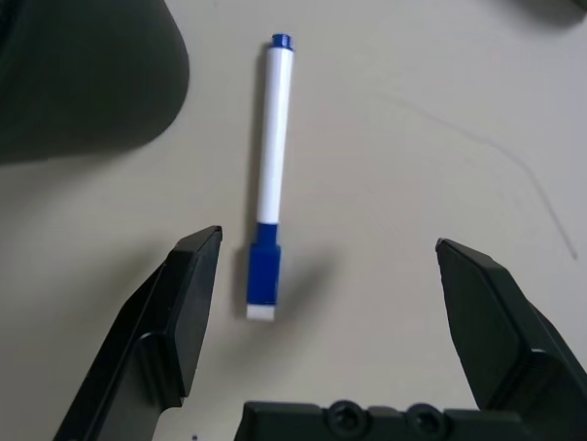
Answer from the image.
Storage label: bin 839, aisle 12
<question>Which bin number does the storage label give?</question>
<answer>The label gives bin 839.</answer>
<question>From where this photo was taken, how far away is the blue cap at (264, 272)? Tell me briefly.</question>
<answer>Looks like 15.5 centimeters.</answer>
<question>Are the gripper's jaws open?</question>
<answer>Yes, they're open.</answer>
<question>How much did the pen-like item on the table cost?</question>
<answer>I can't tell its price from a photo.</answer>
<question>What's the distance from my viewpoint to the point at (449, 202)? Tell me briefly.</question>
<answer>About 16.5 centimeters.</answer>
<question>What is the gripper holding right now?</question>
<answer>Nothing, it's empty.</answer>
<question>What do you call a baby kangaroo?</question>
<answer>A joey.</answer>
